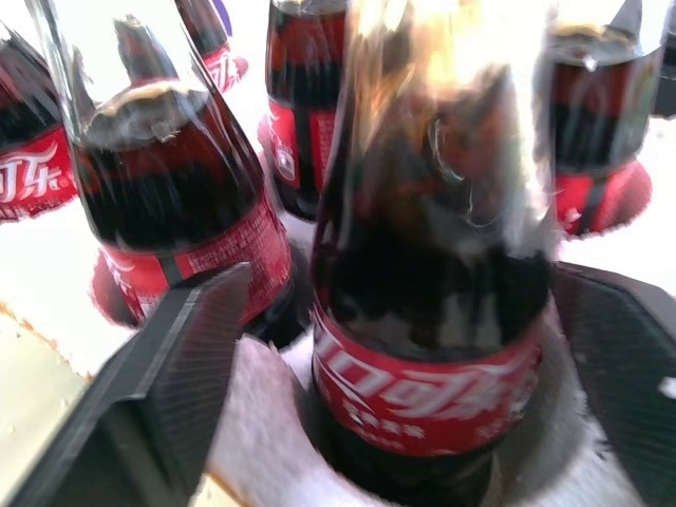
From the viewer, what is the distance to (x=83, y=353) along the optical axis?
0.106m

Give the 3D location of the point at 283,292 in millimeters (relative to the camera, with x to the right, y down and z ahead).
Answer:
(-16, 13, 138)

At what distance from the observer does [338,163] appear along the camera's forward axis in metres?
0.073

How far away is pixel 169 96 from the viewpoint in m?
0.099

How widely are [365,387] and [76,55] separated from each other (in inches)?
3.70

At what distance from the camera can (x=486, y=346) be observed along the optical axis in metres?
0.076

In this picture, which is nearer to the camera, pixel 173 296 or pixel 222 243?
pixel 173 296

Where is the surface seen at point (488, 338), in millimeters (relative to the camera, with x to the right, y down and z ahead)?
(28, 15, 75)

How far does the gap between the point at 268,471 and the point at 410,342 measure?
40 mm

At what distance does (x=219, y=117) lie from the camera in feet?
0.357

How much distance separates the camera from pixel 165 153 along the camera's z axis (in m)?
0.100

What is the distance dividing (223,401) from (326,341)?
2.3 centimetres

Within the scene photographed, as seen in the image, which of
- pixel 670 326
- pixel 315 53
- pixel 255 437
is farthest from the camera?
pixel 315 53

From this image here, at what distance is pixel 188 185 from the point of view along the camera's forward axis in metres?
0.105

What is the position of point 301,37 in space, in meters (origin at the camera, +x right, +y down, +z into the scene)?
(-0.010, -0.071, 0.136)

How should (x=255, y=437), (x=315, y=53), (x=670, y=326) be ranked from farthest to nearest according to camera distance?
1. (x=315, y=53)
2. (x=255, y=437)
3. (x=670, y=326)

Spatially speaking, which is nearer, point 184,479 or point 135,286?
point 184,479

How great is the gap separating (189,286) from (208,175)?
0.038m

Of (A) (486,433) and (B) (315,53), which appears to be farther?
(B) (315,53)

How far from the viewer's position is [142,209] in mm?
103

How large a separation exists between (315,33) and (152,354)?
115mm

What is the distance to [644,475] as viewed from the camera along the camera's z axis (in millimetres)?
66

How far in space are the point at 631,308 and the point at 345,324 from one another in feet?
0.156
